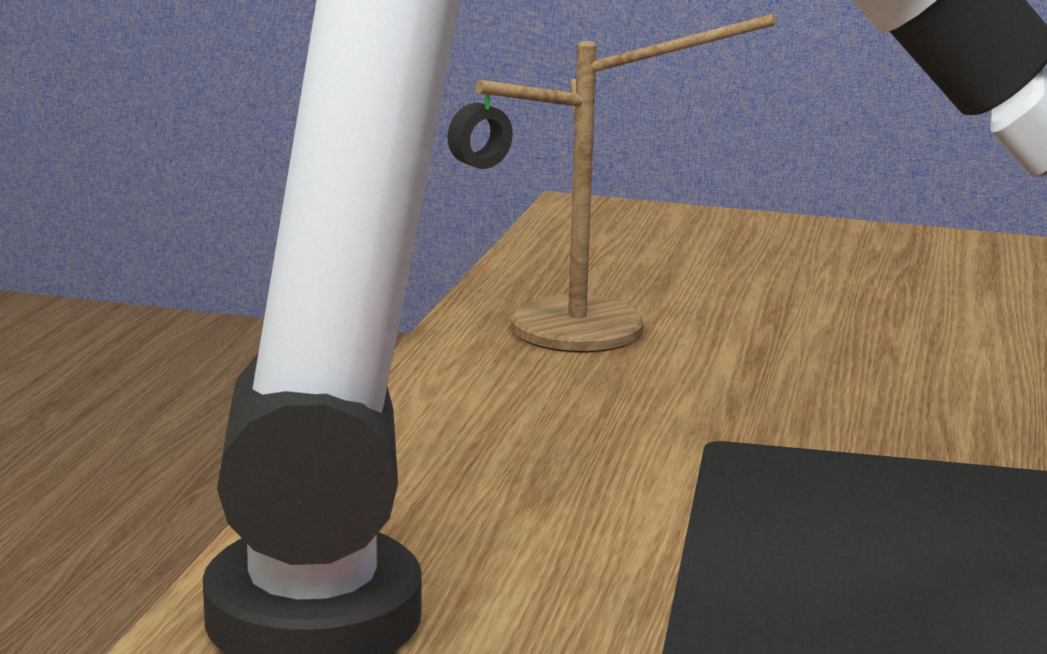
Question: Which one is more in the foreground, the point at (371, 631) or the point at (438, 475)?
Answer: point at (371, 631)

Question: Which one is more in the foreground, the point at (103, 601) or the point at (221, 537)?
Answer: point at (221, 537)

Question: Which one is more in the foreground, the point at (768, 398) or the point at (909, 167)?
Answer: point at (768, 398)

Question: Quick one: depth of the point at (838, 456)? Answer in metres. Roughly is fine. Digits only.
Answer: 1.3

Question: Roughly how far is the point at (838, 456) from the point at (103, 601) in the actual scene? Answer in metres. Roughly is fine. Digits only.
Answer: 1.9

